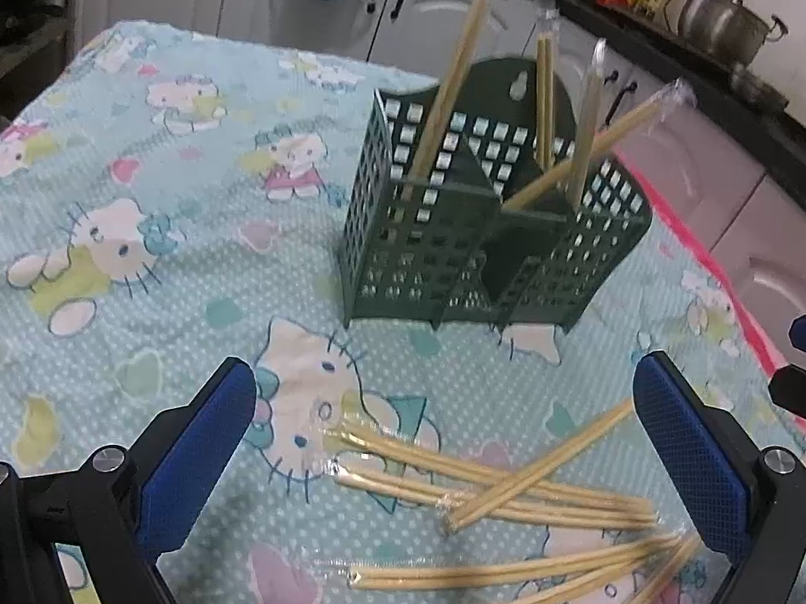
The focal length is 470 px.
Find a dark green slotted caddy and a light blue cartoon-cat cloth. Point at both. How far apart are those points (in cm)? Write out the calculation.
Dark green slotted caddy: at (432, 252), depth ~ 25.6 cm
Light blue cartoon-cat cloth: at (151, 228), depth ~ 26.9 cm
Difference in the image plane ~ 18.9 cm
Depth difference = 26.9 - 25.6 = 1.3 cm
Total distance = sqrt(difference in the image plane**2 + depth difference**2) = sqrt(18.9**2 + 1.3**2) = 18.9 cm
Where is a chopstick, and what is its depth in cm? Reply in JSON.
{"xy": [482, 504], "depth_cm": 20.5}
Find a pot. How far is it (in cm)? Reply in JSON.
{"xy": [712, 20], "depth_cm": 85.9}
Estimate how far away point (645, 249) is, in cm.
47.8
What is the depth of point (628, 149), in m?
0.838
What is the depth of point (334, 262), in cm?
31.2
